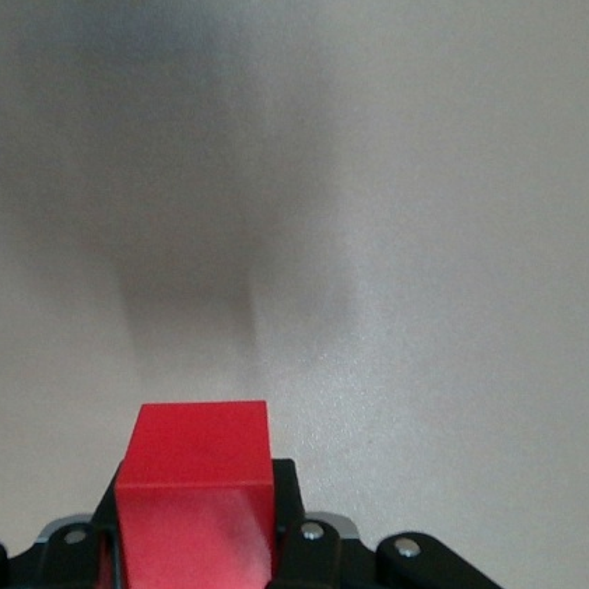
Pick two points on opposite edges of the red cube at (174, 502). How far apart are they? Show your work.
True span ≈ 3.4 cm
Opposite edges: (117, 504), (273, 501)
Span in the image = √((273 - 117)² + (504 - 501)²) = 156 px
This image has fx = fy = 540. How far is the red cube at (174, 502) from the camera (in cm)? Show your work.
Depth = focal length × true span / span in the image = 540 × 3.4 / 156 = 11.8 cm
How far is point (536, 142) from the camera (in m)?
0.206
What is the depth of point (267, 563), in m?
0.122
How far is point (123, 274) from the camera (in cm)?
22.0
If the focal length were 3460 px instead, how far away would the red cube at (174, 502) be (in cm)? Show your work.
Depth = focal length × true span / span in the image = 3460 × 3.4 / 156 = 75.4 cm
